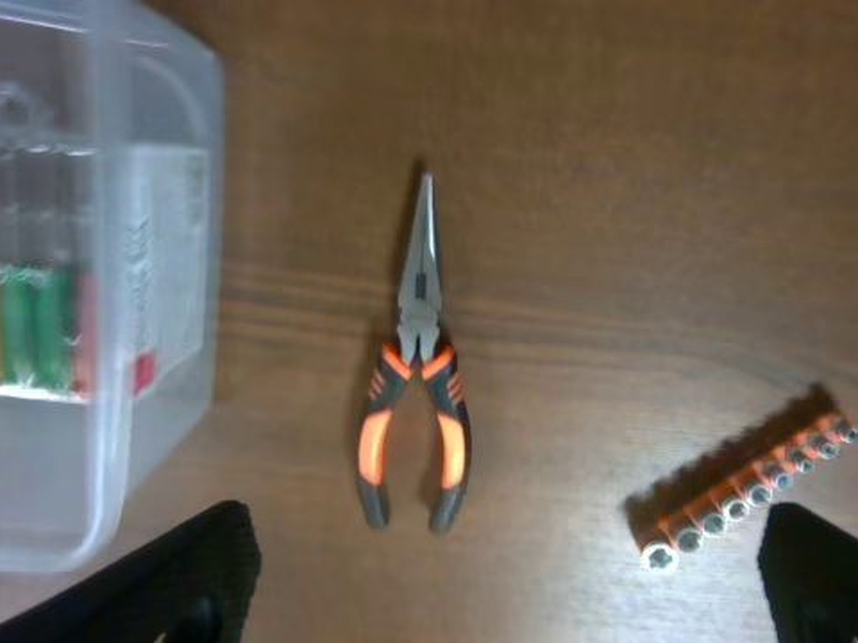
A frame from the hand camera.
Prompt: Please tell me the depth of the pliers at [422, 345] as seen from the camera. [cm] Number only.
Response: 25.7

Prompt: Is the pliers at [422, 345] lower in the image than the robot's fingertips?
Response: no

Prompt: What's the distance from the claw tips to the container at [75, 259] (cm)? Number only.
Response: 25.4

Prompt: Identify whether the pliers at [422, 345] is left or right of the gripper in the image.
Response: left

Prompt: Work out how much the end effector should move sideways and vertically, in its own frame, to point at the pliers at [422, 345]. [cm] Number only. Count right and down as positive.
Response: [-3.8, 4.6]

